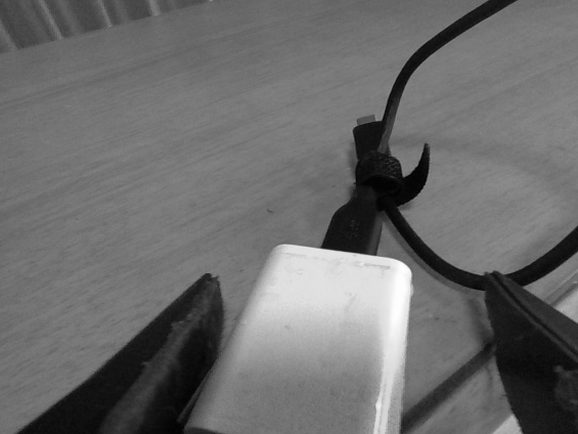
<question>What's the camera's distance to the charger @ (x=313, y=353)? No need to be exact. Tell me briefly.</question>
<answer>The distance from the camera to the charger @ (x=313, y=353) is 3 inches.</answer>
